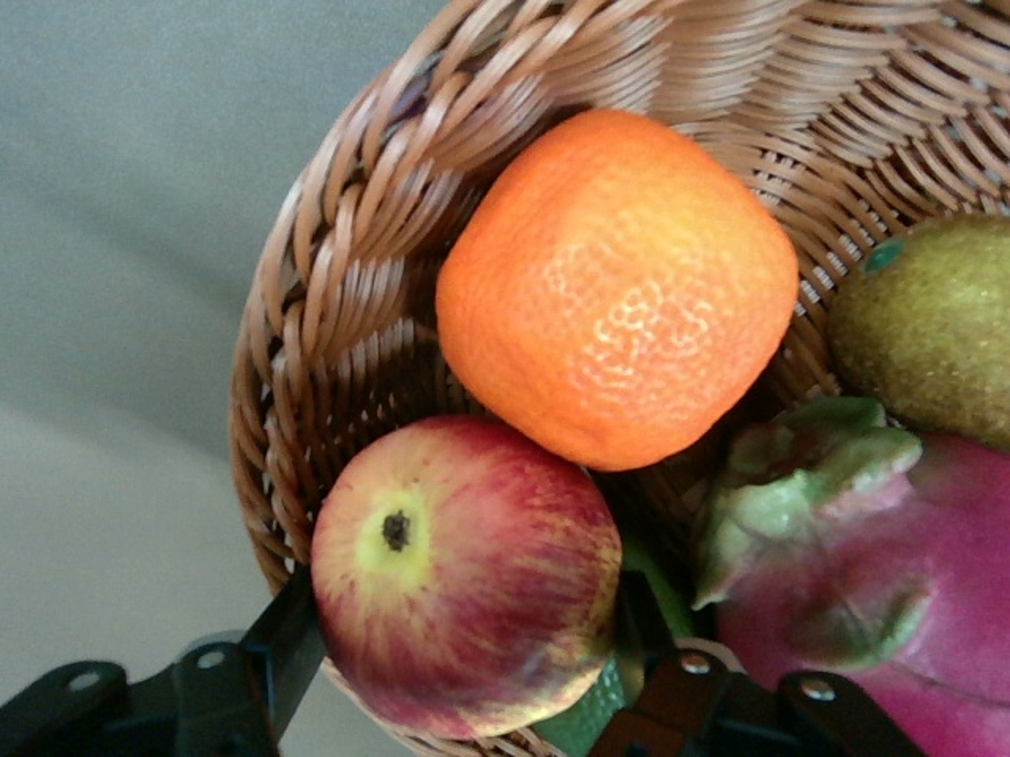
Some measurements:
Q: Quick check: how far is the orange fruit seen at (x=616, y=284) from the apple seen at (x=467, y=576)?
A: approx 0.061 m
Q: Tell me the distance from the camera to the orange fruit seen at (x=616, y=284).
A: Depth: 0.109 m.
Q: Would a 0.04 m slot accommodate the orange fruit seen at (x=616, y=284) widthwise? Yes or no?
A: No.
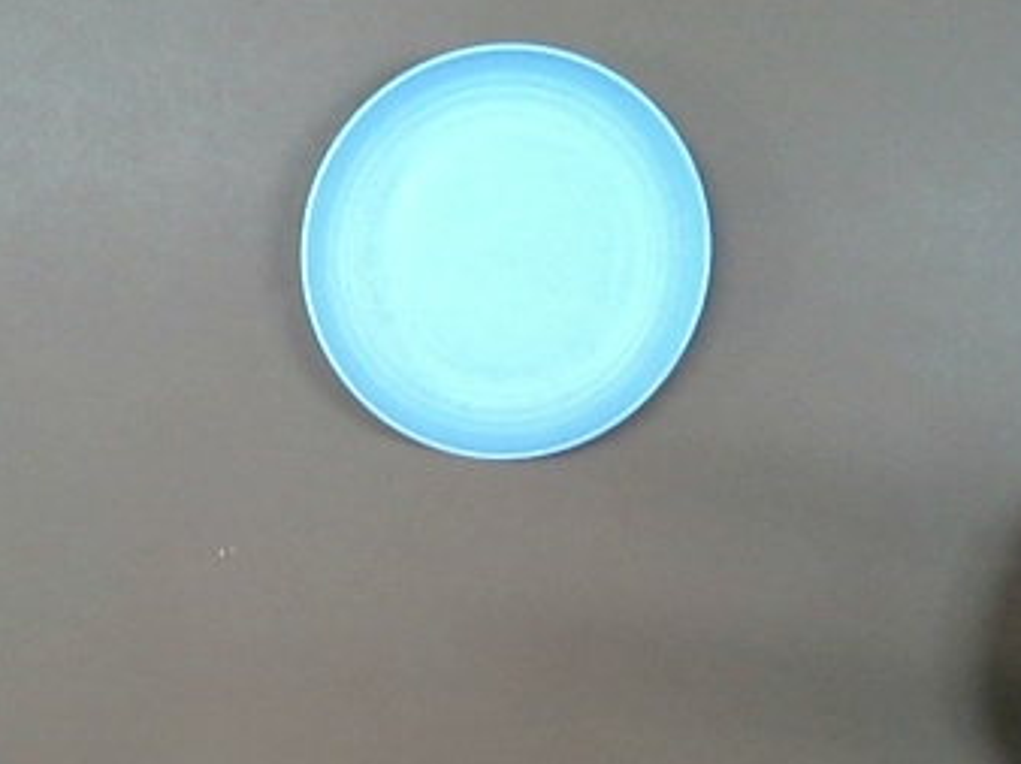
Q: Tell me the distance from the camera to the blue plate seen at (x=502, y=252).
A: Depth: 0.589 m.
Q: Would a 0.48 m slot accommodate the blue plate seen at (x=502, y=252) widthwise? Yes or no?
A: Yes.
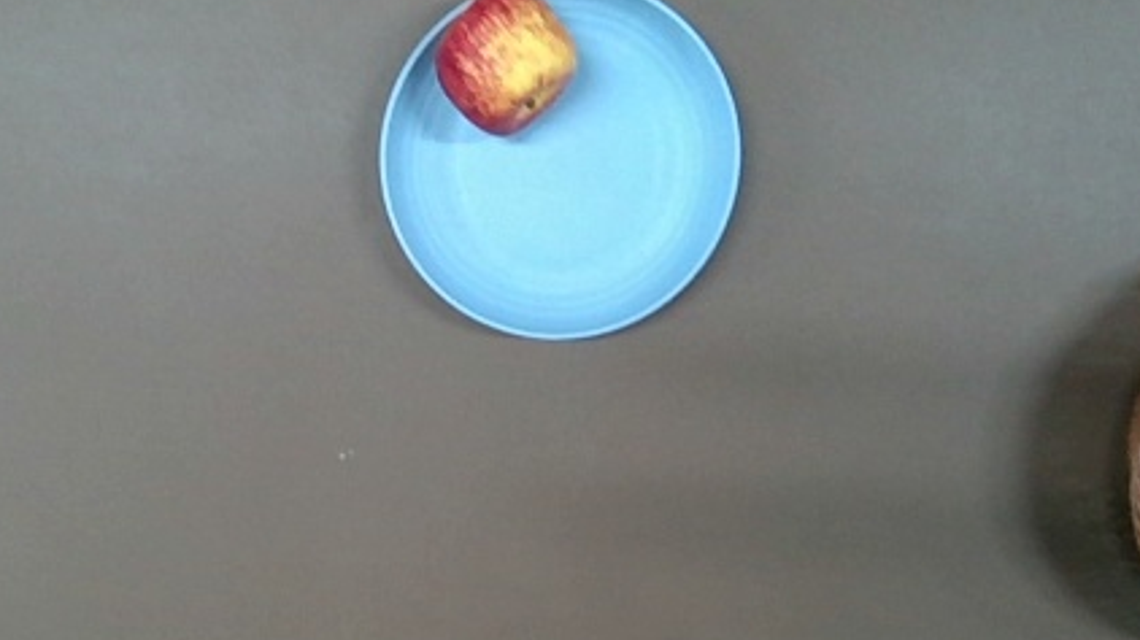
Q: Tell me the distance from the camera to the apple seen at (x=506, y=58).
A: Depth: 0.525 m.
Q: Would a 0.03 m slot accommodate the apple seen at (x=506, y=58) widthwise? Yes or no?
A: No.
